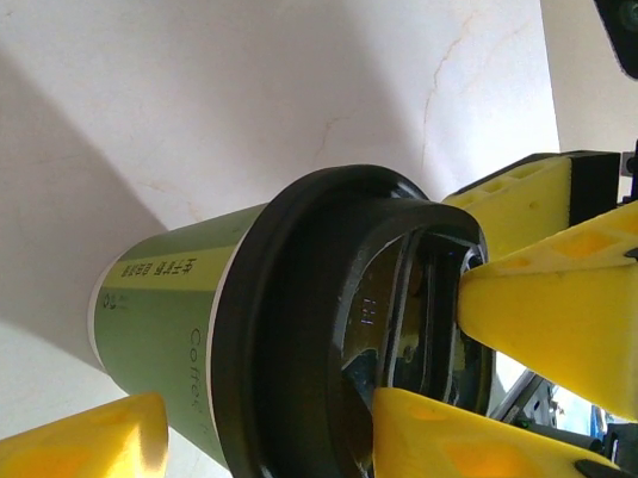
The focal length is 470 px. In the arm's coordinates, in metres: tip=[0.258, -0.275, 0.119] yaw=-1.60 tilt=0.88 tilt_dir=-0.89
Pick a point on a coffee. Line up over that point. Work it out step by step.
Coffee: pixel (174, 315)
Going straight down, the gripper lands at: (264, 415)
Offset right in the image ≈ -0.004 m
Offset up in the image ≈ 0.019 m
Image right, in the arm's axes = (cos(yaw), sin(yaw)) = (cos(-1.60), sin(-1.60)) = (-0.029, -1.000)
Image up, in the arm's axes = (-sin(yaw), cos(yaw)) = (1.000, -0.029)
Move = offset right · image right + offset up · image up = -0.004 · (-0.029, -1.000) + 0.019 · (1.000, -0.029) = (0.019, 0.003) m
New position = tip + move = (0.258, -0.275) + (0.019, 0.003) = (0.277, -0.272) m
Length of the move = √(0.019² + 0.003²) = 0.019 m
Lined up before moving (within 0.02 m)? 0.019 < 0.02, so yes
